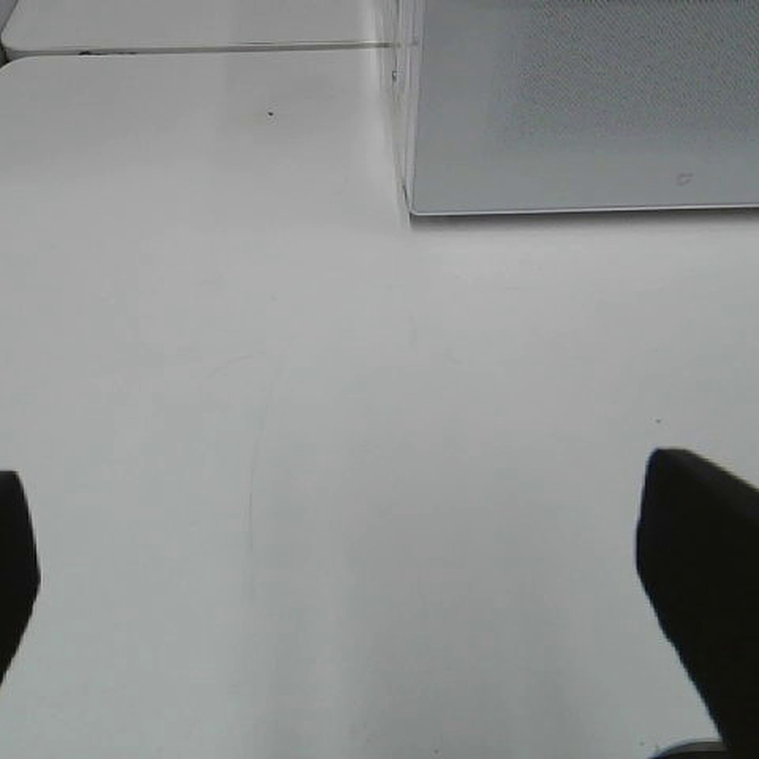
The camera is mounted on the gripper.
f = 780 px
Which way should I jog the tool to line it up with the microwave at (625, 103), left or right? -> Right
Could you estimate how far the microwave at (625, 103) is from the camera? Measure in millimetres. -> 462 millimetres
